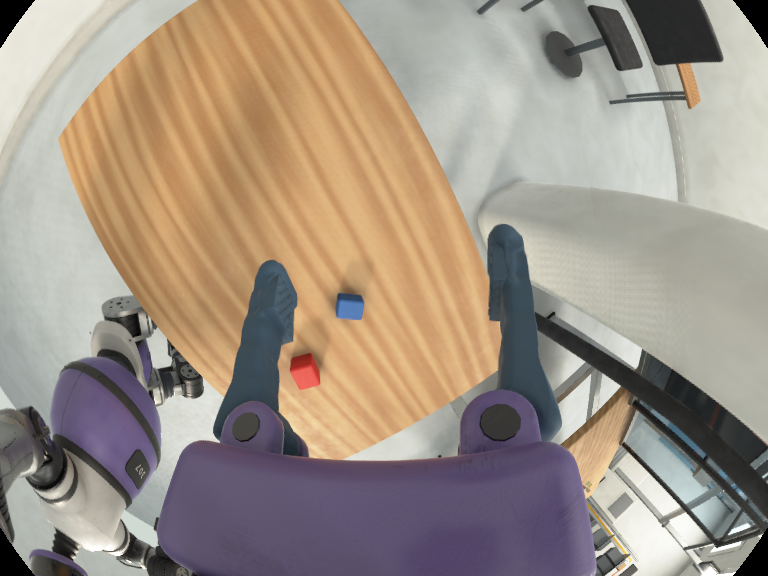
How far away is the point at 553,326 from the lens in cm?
96.5

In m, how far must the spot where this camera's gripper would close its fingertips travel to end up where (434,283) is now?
0.450

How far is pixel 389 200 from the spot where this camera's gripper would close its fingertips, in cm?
38.6

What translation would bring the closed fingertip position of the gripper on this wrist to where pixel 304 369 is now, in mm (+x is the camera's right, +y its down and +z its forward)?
(-160, 175, 380)

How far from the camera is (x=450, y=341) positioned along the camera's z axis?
63.8 cm

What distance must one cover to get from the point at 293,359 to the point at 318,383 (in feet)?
0.241

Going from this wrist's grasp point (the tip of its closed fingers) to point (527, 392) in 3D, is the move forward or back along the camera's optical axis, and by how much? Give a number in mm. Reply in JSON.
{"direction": "back", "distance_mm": 78}

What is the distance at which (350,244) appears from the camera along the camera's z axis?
1.649 ft

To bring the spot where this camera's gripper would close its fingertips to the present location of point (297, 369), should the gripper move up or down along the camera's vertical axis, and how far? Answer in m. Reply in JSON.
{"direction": "down", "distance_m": 0.176}

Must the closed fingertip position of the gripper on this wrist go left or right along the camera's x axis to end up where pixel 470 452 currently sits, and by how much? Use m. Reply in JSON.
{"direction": "right", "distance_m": 0.017}

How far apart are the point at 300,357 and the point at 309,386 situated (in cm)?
6.4

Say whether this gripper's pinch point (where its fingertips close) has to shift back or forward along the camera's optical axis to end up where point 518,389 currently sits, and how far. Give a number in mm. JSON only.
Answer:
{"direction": "back", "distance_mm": 77}

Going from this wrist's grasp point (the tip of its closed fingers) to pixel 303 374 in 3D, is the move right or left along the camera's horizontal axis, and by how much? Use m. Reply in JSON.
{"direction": "left", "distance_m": 0.164}

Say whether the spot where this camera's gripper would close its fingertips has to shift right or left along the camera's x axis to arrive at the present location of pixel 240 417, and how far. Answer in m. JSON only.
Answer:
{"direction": "left", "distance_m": 0.040}

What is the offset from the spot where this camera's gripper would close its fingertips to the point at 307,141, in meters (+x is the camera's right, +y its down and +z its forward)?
(-0.135, -0.245, 0.283)

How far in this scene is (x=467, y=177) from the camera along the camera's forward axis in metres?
1.238

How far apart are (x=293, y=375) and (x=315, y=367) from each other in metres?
0.051

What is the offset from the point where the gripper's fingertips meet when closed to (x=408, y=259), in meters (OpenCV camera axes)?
(0.048, -0.045, 0.405)

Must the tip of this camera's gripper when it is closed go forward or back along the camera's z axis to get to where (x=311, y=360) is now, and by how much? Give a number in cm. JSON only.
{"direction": "forward", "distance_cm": 39.8}

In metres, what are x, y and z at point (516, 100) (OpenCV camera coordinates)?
(0.734, -1.038, 1.135)
